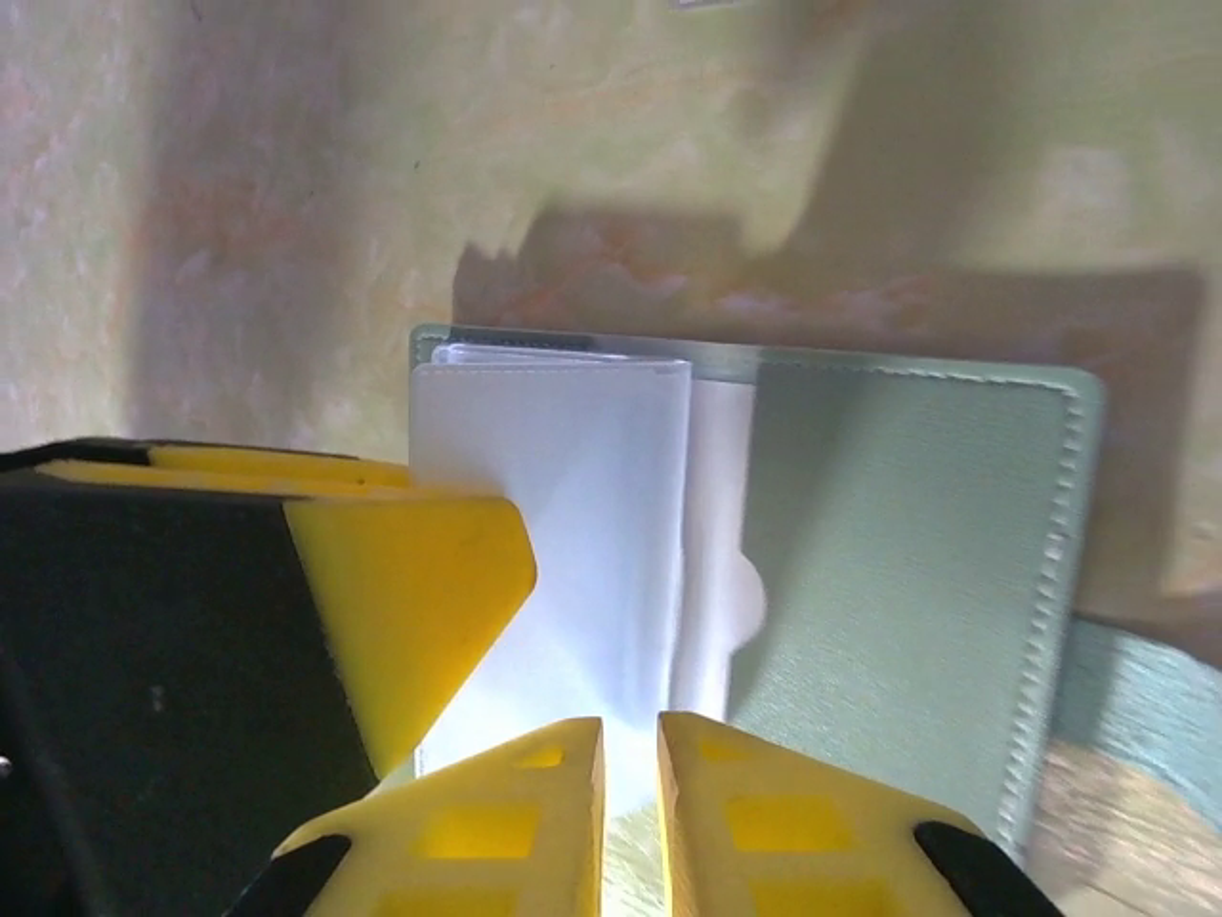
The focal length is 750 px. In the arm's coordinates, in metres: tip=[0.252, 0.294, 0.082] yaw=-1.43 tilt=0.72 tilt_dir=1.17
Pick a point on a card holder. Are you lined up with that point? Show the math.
Card holder: pixel (917, 574)
Spot straight below the gripper: (824, 624)
Error right in the picture: about 0.017 m
Error up in the picture: about 0.012 m
Picture right, in the arm's axes = (cos(yaw), sin(yaw)) = (cos(-1.43), sin(-1.43)) = (0.140, -0.990)
Picture up, in the arm's axes = (-sin(yaw), cos(yaw)) = (0.990, 0.140)
Move = error right * picture right + error up * picture up = 0.017 * (0.140, -0.990) + 0.012 * (0.990, 0.140) = (0.014, -0.015) m
Goal = tip + move = (0.252, 0.294) + (0.014, -0.015) = (0.266, 0.279) m
Length of the move = sqrt(0.014^2 + (-0.015)^2) = 0.021 m
Lined up (within 0.02 m)? 0.021 >= 0.02, so no
